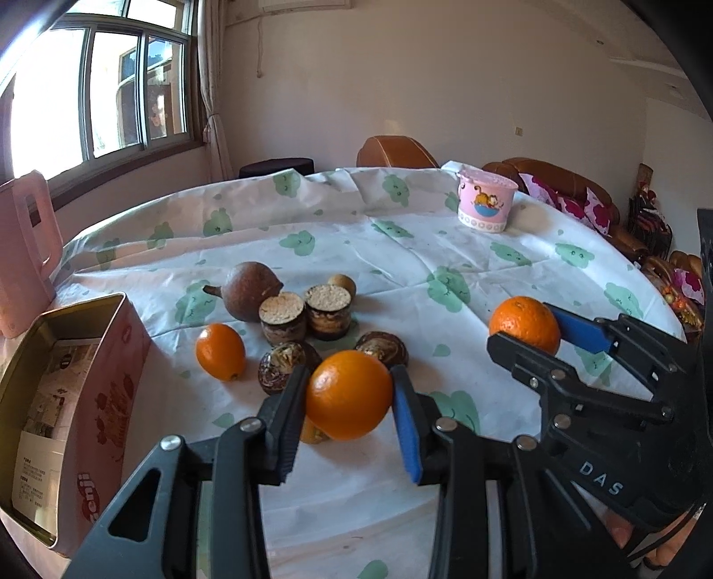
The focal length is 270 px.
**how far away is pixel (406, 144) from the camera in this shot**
approximately 127.2 cm

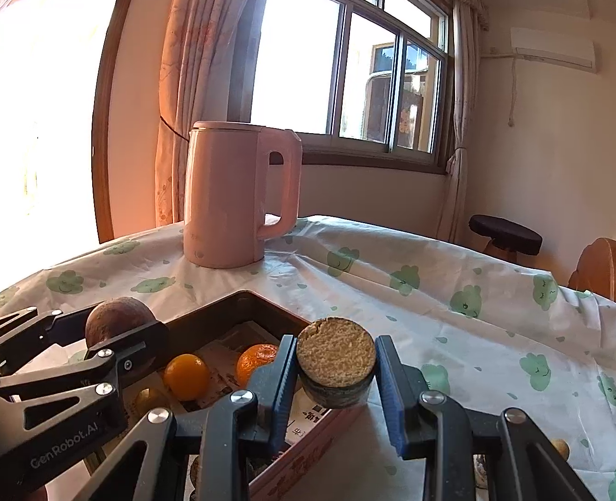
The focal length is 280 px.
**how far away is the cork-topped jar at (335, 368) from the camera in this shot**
approximately 9.9 cm

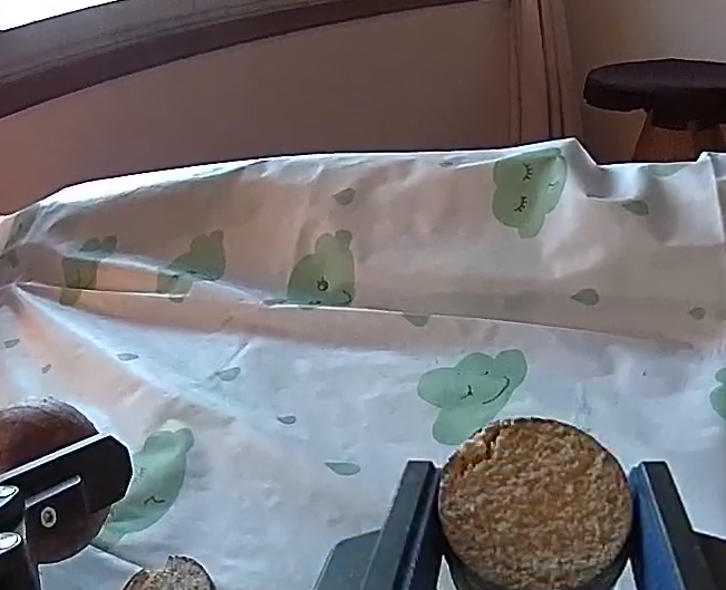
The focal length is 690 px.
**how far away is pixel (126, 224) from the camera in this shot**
approximately 46.8 cm

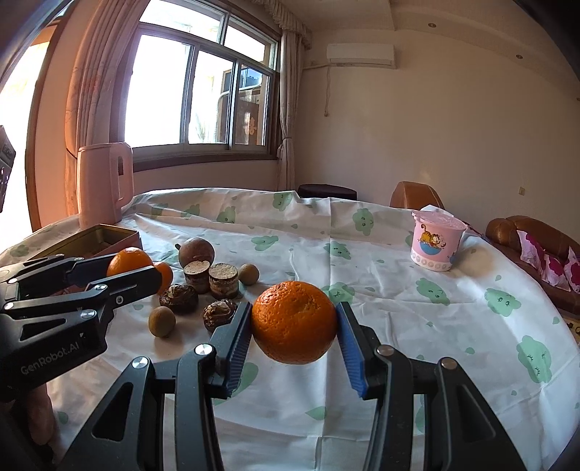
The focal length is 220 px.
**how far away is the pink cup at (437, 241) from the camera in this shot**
approximately 30.3 cm

